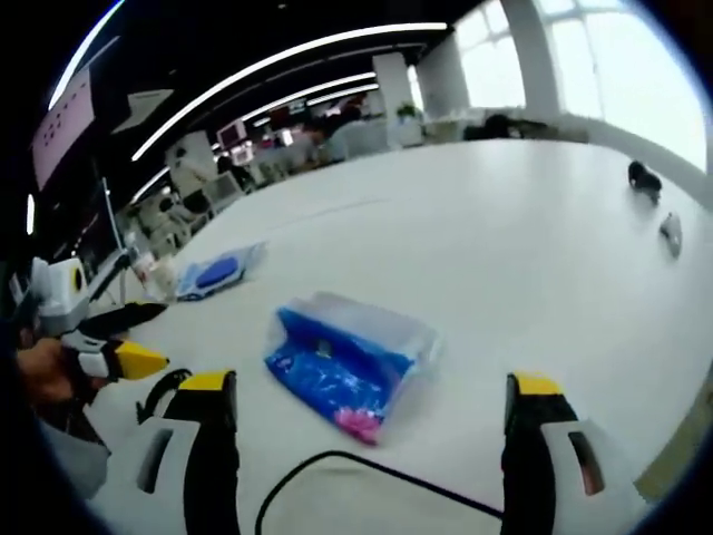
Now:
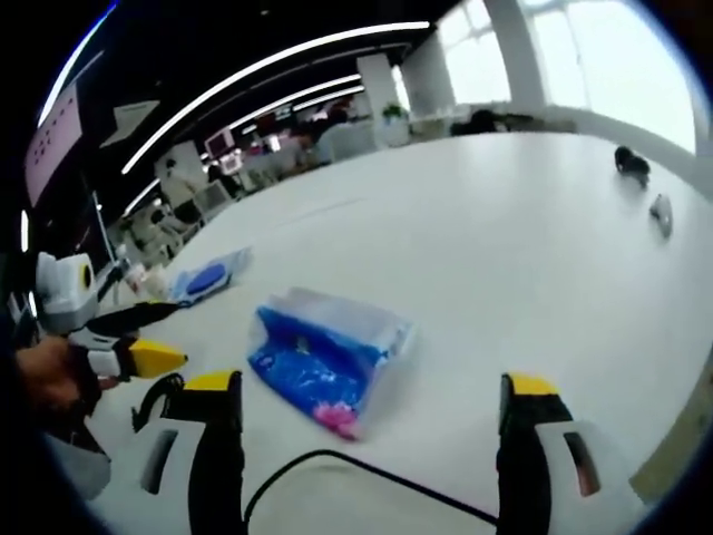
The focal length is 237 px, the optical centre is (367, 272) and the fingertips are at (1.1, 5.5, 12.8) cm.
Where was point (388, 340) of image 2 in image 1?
[415, 348]
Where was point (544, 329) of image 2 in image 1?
[555, 335]
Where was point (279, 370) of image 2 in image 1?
[297, 373]
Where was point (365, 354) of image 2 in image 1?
[392, 362]
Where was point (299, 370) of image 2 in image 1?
[319, 374]
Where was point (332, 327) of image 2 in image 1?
[358, 333]
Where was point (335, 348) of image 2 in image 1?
[362, 354]
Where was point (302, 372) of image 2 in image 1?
[322, 376]
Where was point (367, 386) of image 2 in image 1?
[391, 393]
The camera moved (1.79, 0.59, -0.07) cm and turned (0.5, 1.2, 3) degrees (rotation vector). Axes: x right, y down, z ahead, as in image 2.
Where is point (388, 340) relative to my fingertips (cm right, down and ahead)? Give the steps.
Match in image 1: (415, 348)
Lens distortion: too large to triangulate
Estimated depth ≈ 15.1 cm
Right of the camera ≈ 1.4 cm
Down from the camera ≈ 4.5 cm
Offset = (right, down, depth) − fingertips = (1.4, 4.5, 15.1) − (1.1, 5.5, 12.8) = (0.3, -1.0, 2.3) cm
Is that point where the fingertips would close? no
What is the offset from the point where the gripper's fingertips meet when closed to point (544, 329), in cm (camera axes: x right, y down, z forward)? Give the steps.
Match in image 1: (555, 335)
Lens distortion: too large to triangulate
Estimated depth ≈ 15.5 cm
Right of the camera ≈ 14.9 cm
Down from the camera ≈ 4.8 cm
Offset = (right, down, depth) − fingertips = (14.9, 4.8, 15.5) − (1.1, 5.5, 12.8) = (13.8, -0.7, 2.7) cm
Is that point where the fingertips would close? no
